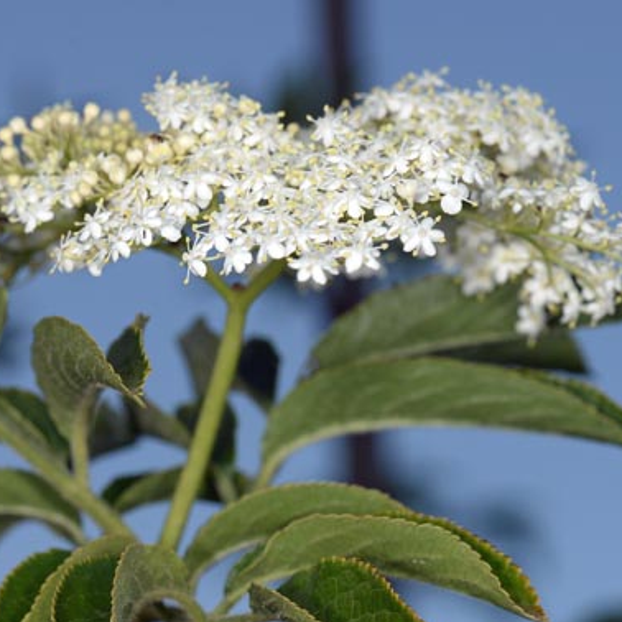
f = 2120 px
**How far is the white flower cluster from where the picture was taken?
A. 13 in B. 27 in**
A

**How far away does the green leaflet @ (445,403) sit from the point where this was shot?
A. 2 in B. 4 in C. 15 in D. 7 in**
C

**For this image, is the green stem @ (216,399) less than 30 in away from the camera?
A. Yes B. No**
A

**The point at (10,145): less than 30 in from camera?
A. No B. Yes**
B

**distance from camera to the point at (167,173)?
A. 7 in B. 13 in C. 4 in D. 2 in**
B

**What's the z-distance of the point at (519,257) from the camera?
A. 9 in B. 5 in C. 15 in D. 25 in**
C

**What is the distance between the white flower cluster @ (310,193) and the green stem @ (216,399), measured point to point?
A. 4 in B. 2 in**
B

